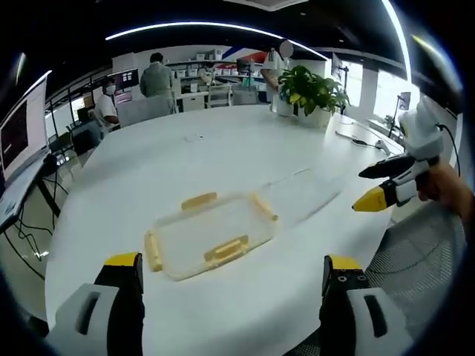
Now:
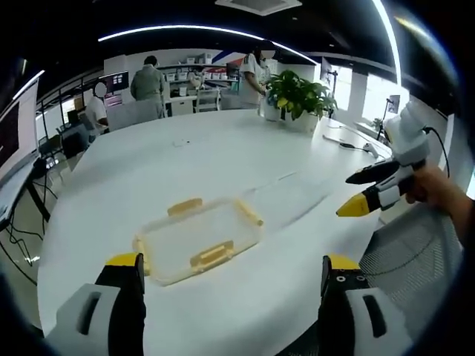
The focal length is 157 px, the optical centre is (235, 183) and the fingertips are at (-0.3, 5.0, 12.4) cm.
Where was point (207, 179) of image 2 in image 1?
[221, 173]
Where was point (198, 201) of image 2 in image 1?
[212, 195]
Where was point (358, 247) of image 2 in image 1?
[369, 245]
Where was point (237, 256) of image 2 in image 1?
[251, 252]
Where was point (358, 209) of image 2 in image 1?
[375, 203]
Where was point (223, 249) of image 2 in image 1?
[238, 244]
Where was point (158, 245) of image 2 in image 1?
[170, 240]
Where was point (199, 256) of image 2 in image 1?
[213, 251]
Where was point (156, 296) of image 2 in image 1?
[167, 291]
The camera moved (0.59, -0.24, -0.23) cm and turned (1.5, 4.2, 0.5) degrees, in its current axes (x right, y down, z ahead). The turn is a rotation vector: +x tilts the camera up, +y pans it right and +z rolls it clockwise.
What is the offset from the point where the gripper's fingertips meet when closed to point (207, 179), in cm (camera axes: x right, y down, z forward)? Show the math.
Same point in image 1: (221, 173)
Lens distortion: small
Without the rotation = (221, 173) rotated by (-1.5, -4.2, -0.5) degrees = (209, 177)
Shift in x = 209 − 207 = 2 px, too small to triangulate
Depth by eye ≈ 35.4 cm
Right of the camera = (x − centre x) × depth ÷ focal length = (207 − 235) × 35.4 ÷ 157 = -6.3 cm
Down from the camera = (y − centre y) × depth ÷ focal length = (179 − 183) × 35.4 ÷ 157 = -0.9 cm
From the fingertips = (right, down, depth) − fingertips = (-6.3, -0.9, 35.4) − (-0.3, 5.0, 12.4) = (-6.0, -5.9, 23.0) cm
Between the fingers? no
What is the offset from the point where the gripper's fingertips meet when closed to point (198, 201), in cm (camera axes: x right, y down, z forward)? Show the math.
Same point in image 1: (212, 195)
Lens distortion: small
Without the rotation = (212, 195) rotated by (-1.5, -4.2, -0.5) degrees = (200, 200)
Shift in x = 200 − 198 = 2 px, too small to triangulate
Depth by eye ≈ 24.9 cm
Right of the camera = (x − centre x) × depth ÷ focal length = (198 − 235) × 24.9 ÷ 157 = -5.9 cm
Down from the camera = (y − centre y) × depth ÷ focal length = (201 − 183) × 24.9 ÷ 157 = 2.9 cm
From the fingertips = (right, down, depth) − fingertips = (-5.9, 2.9, 24.9) − (-0.3, 5.0, 12.4) = (-5.6, -2.1, 12.5) cm
Between the fingers? no
